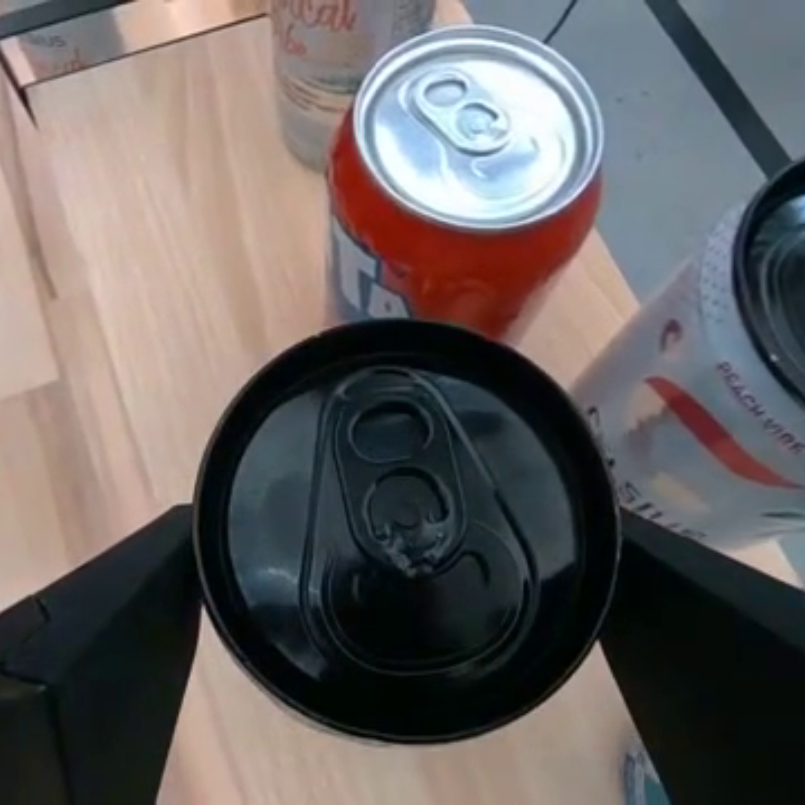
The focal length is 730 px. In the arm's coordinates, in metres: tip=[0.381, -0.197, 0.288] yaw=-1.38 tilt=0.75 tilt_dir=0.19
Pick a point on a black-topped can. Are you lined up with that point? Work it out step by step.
Black-topped can: pixel (408, 510)
Where the gripper would land, going straight down: (403, 529)
Gap right in the image ≈ 0.000 m
Gap up in the image ≈ -0.001 m
Image right, in the arm's axes = (cos(yaw), sin(yaw)) = (cos(-1.38), sin(-1.38)) = (0.190, -0.982)
Image up, in the arm's axes = (-sin(yaw), cos(yaw)) = (0.982, 0.190)
Move = gap right × image right + gap up × image up = 0.000 × (0.190, -0.982) + (-0.001) × (0.982, 0.190) = (-0.001, 0.000) m
Goal = tip + move = (0.381, -0.197) + (-0.001, 0.000) = (0.380, -0.197) m
Distance to move = √((-0.001)² + 0.000²) = 0.001 m
Lined up (within 0.02 m)? 0.001 < 0.02, so yes
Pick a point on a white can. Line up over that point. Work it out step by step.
White can: pixel (336, 34)
Where the gripper would land, going straight down: (403, 529)
Gap right in the image ≈ -0.010 m
Gap up in the image ≈ 0.171 m
Image right, in the arm's axes = (cos(yaw), sin(yaw)) = (cos(-1.38), sin(-1.38)) = (0.190, -0.982)
Image up, in the arm's axes = (-sin(yaw), cos(yaw)) = (0.982, 0.190)
Move = gap right × image right + gap up × image up = -0.010 × (0.190, -0.982) + 0.171 × (0.982, 0.190) = (0.166, 0.042) m
Goal = tip + move = (0.381, -0.197) + (0.166, 0.042) = (0.547, -0.155) m
Distance to move = √(0.166² + 0.042²) = 0.171 m
Lined up before the move (within 0.02 m)? 0.171 ≥ 0.02, so no
